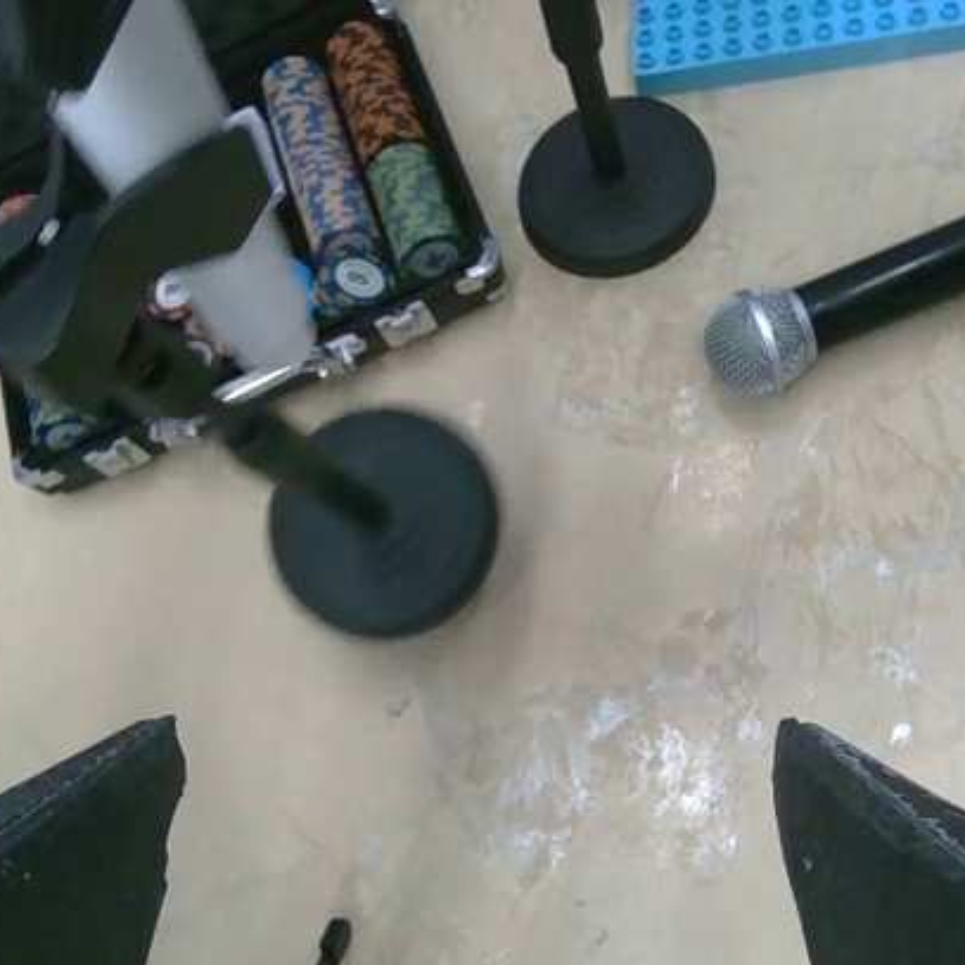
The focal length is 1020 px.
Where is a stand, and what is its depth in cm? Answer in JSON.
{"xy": [622, 167], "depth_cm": 54.7}
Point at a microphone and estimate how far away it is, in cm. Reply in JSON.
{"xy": [776, 326], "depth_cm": 46.8}
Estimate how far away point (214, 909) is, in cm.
50.7
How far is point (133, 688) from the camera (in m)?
0.555
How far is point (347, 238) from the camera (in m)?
0.558
